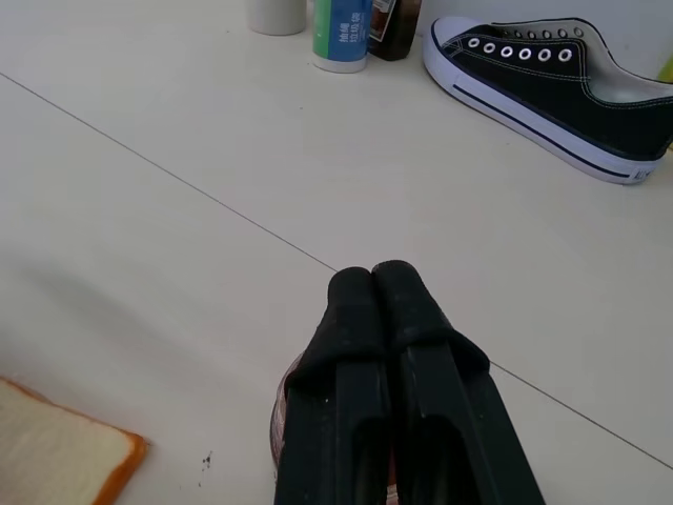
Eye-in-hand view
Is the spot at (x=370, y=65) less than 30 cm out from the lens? nope
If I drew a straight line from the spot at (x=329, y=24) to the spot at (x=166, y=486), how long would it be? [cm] About 40.4 cm apart.
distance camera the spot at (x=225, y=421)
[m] It's roughly 0.197 m from the lens.
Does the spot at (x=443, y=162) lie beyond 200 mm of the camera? yep
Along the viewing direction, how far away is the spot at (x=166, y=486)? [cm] Depth: 17.6 cm.
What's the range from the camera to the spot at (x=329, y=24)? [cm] Around 40.7 cm.
